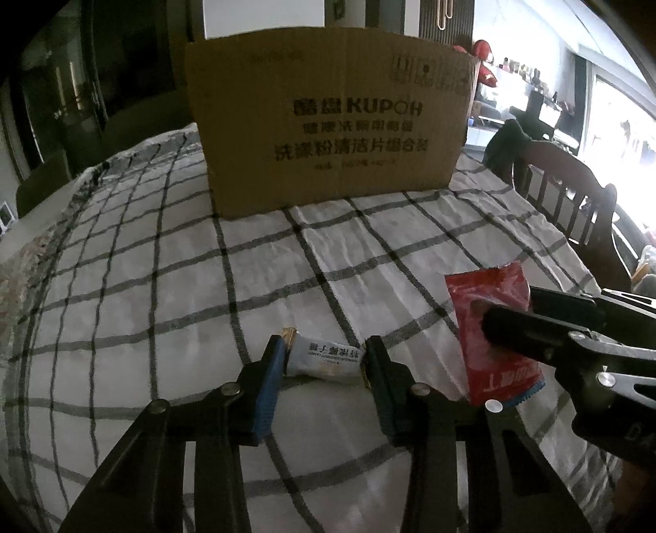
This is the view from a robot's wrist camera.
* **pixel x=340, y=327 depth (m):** 0.139
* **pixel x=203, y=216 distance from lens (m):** 0.208
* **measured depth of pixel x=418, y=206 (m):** 0.217
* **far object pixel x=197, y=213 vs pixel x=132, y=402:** pixel x=197, y=213
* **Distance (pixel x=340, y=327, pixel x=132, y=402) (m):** 0.135
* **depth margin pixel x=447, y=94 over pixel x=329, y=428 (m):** 0.045
